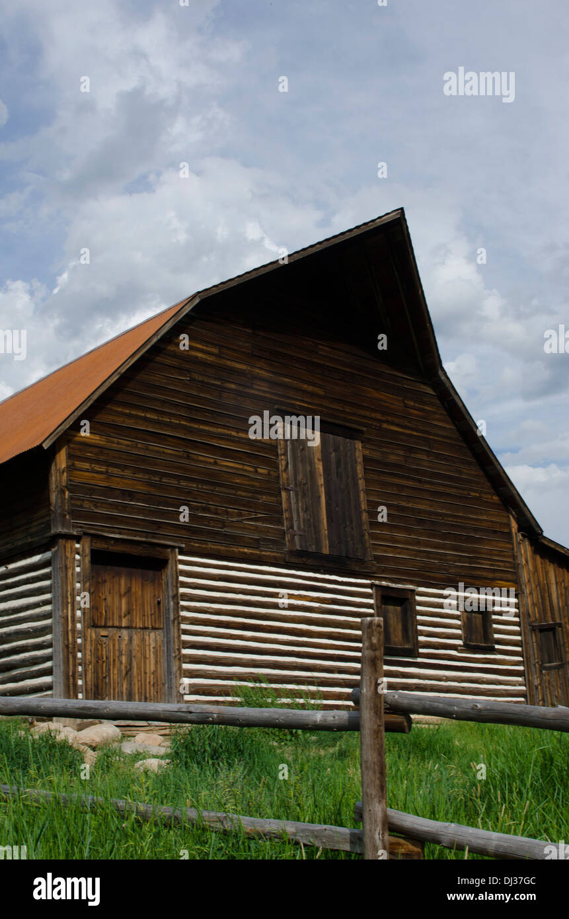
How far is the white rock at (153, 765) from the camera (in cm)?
832.8
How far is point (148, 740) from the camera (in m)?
11.930
